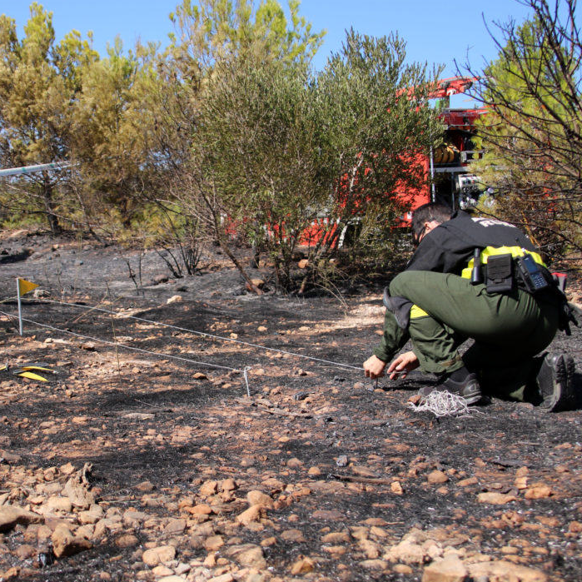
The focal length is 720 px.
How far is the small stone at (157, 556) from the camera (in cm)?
207.0
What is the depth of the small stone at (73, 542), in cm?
211.7
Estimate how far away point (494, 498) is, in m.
2.36
